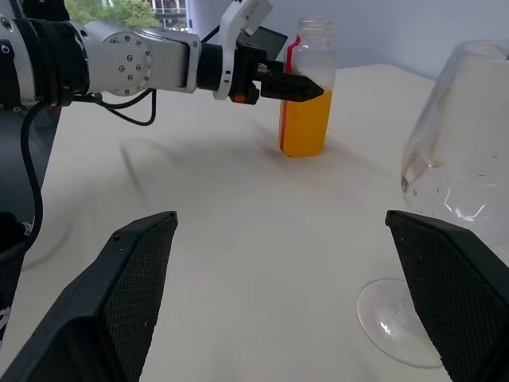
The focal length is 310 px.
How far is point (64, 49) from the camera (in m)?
0.266
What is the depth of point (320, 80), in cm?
36.3
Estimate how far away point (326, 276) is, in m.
0.257
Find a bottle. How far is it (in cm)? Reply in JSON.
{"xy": [310, 57], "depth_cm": 34.4}
